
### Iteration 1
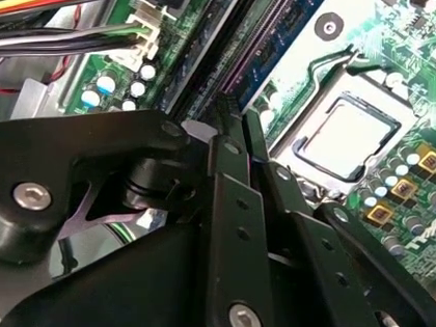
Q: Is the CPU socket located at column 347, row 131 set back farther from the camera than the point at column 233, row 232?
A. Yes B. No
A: A.

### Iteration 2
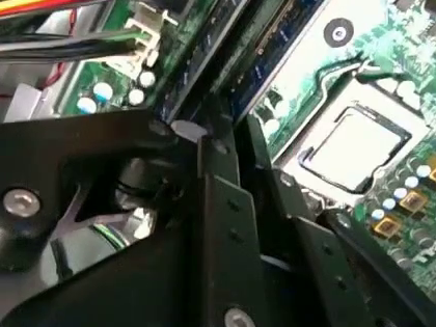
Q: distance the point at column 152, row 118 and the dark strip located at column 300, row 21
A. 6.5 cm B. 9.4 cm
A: A.
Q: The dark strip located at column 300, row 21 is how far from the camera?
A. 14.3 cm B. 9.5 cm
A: A.
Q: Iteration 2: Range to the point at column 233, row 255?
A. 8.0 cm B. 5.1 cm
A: A.
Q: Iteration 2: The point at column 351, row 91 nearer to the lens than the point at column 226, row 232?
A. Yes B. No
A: B.
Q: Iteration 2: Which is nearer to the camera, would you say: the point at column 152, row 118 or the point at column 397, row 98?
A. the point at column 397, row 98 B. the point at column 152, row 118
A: B.
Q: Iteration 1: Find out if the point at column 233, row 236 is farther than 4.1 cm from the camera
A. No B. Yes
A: B.
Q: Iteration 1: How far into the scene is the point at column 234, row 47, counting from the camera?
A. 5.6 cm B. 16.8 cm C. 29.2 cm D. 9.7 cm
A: B.
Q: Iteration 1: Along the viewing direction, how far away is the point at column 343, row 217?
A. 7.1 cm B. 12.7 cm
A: B.
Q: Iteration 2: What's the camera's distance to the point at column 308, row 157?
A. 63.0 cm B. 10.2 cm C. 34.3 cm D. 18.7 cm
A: D.
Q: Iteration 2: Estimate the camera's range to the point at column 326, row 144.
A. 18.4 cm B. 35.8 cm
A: A.
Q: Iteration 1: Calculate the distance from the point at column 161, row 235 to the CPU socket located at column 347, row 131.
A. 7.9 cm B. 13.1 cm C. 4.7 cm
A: B.
